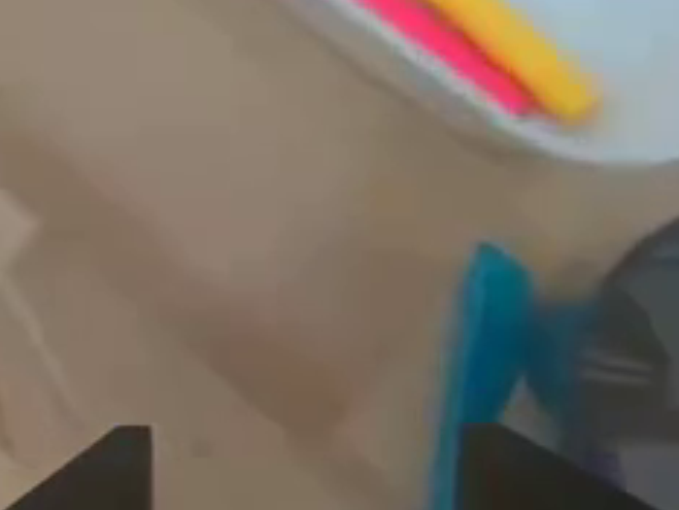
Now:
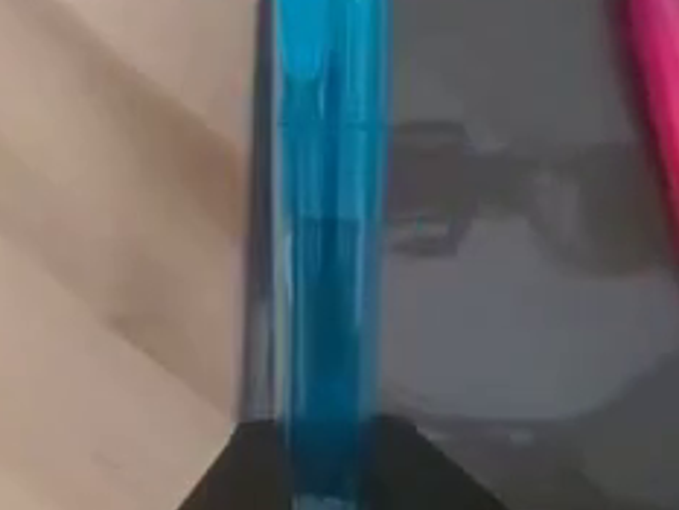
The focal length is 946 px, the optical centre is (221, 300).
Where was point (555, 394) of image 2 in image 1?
out of view
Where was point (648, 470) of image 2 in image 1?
out of view
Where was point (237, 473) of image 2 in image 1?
on the gripper
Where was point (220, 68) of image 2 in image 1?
out of view
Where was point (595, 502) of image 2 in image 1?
out of view
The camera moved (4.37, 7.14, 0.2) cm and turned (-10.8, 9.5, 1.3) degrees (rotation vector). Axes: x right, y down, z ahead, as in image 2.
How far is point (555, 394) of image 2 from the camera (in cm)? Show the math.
In image 1: out of view, so can't triangulate
Estimated depth ≈ 23.1 cm
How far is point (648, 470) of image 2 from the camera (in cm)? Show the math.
In image 1: out of view, so can't triangulate
Estimated depth ≈ 23.5 cm
